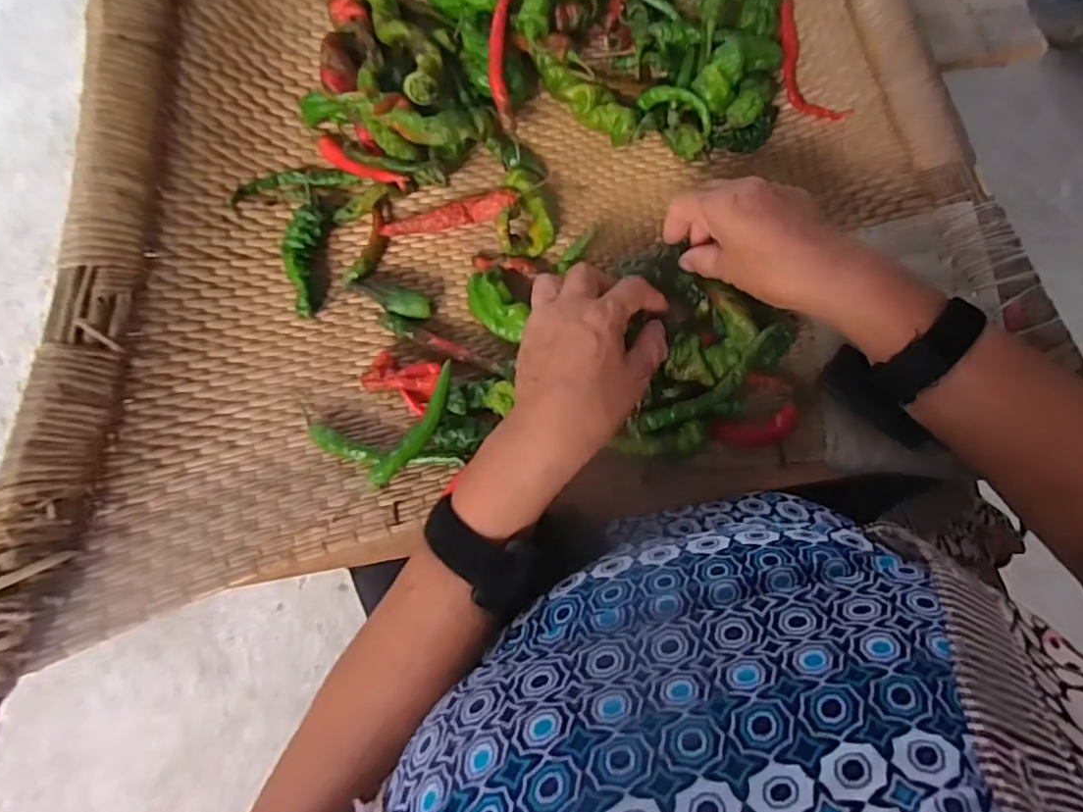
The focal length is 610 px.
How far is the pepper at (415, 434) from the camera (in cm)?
37.8
